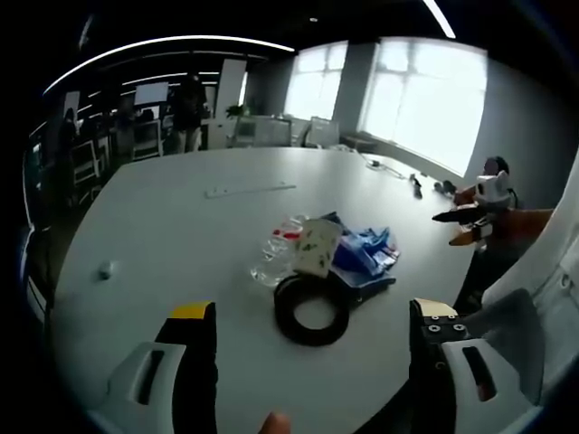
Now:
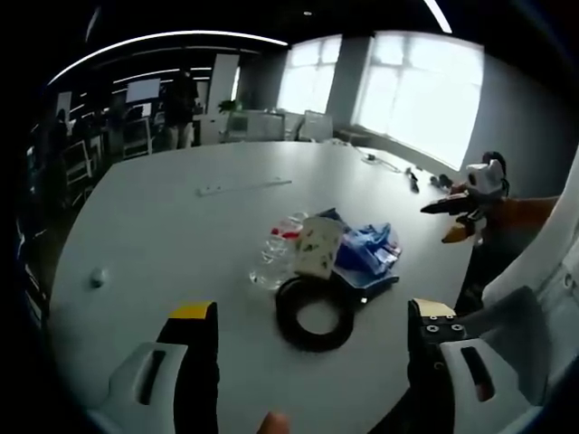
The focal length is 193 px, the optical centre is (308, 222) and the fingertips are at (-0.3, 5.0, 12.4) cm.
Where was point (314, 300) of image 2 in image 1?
[311, 297]
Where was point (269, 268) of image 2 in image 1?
[269, 265]
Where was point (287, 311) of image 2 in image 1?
[285, 307]
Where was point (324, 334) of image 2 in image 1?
[320, 330]
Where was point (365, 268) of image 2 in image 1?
[363, 268]
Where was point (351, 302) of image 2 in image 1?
[347, 300]
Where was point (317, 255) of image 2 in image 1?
[315, 254]
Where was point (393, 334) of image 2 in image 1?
[389, 332]
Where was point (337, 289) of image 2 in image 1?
[334, 288]
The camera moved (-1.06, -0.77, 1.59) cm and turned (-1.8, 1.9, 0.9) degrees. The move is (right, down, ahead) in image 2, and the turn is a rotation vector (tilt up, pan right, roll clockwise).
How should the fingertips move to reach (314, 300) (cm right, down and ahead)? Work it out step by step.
Same point in image 1: (311, 297)
Lens distortion: small
Corrected for the turn = (311, 297) rotated by (1.8, -1.9, -0.9) degrees = (306, 290)
Shift in y = 290 - 300 = -10 px
Pixels from centre = 290 - 222 = 68 px
Depth = (focal length · move down - pixels from centre · move ahead) / shift = (193 · (-0.77) - 68 · 1.59) / (-10) = (-148.61 - 108.12) / (-10) = -256.73 / (-10) = 25.7 cm
Right of the camera ≈ 0.8 cm
Down from the camera ≈ 11.0 cm
Offset = (right, down, depth) - fingertips = (0.8, 11.0, 25.7) - (-0.3, 5.0, 12.4) = (1.1, 6.0, 13.3) cm
Would closing now pinch that exact spot? no
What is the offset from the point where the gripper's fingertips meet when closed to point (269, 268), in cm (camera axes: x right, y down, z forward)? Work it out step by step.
Same point in image 1: (269, 265)
Lens distortion: small
Corrected for the turn = (269, 265) rotated by (1.8, -1.9, -0.9) degrees = (263, 260)
Shift in y = 260 - 268 = -8 px, too small to triangulate
Depth by eye ≈ 27.2 cm
Right of the camera ≈ -5.8 cm
Down from the camera ≈ 6.6 cm
Offset = (right, down, depth) - fingertips = (-5.8, 6.6, 27.2) - (-0.3, 5.0, 12.4) = (-5.5, 1.6, 14.8) cm
Would closing now pinch that exact spot? no
